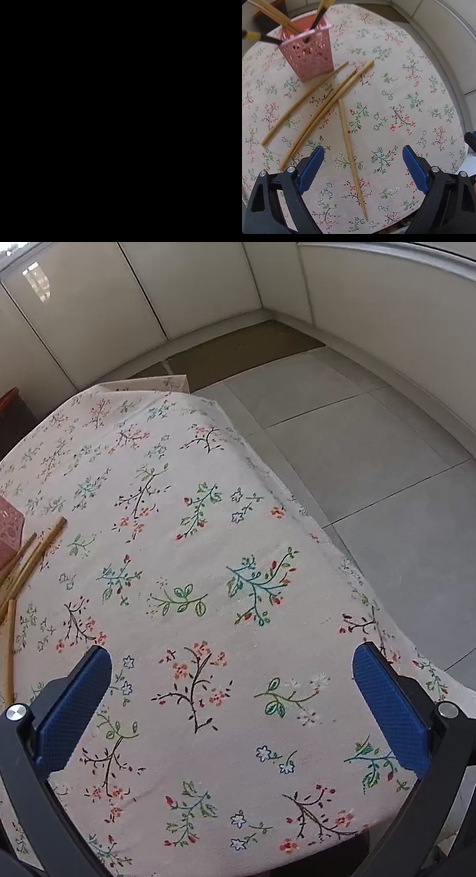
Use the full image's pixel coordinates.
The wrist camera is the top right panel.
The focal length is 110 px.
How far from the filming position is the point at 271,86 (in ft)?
0.586

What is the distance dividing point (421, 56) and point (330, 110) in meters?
0.266

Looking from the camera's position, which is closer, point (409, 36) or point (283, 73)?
point (283, 73)

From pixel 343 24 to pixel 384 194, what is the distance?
41.6 cm

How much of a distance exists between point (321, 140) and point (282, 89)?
0.133 meters

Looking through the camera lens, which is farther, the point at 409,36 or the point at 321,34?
the point at 409,36

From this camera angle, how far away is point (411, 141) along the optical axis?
0.187m

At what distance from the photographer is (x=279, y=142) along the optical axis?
16.2cm

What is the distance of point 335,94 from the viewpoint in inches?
7.36

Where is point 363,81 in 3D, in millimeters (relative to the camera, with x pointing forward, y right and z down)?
(199, 8, -66)

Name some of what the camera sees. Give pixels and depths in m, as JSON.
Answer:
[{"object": "pink perforated holder", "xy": [310, 56], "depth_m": 0.136}, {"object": "floral tablecloth", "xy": [400, 100], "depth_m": 0.199}]

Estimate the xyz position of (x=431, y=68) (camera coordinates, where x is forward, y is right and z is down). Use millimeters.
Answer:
(228, 190, -129)

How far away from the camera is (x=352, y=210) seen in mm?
152

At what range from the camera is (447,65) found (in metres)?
0.517

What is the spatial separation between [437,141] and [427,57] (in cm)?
22.5

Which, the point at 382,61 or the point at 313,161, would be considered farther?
the point at 382,61

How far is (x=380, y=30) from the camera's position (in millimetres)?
236

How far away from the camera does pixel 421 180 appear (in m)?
0.062
